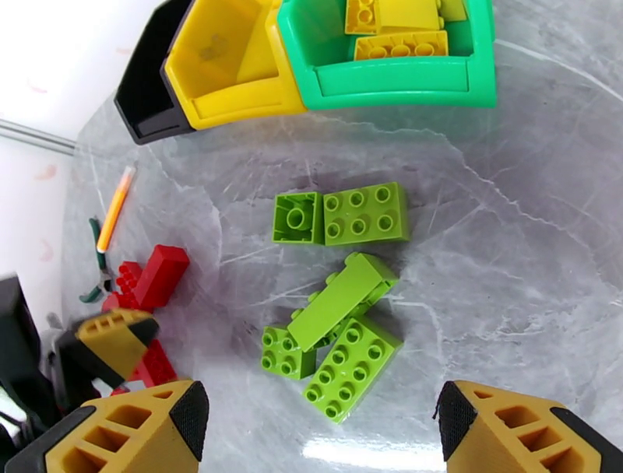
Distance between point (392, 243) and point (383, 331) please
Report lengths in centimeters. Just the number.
5.3

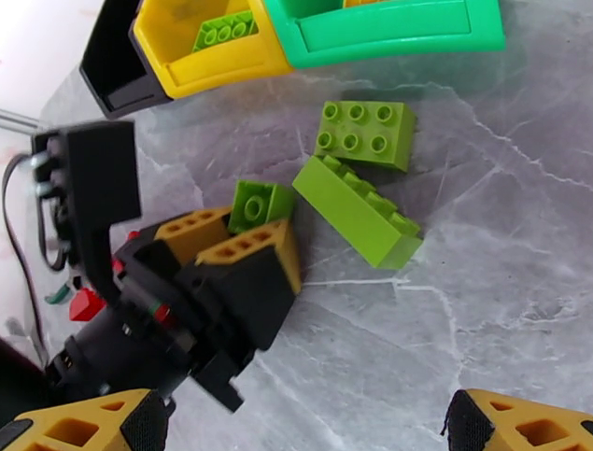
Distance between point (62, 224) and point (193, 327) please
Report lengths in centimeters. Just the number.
7.4

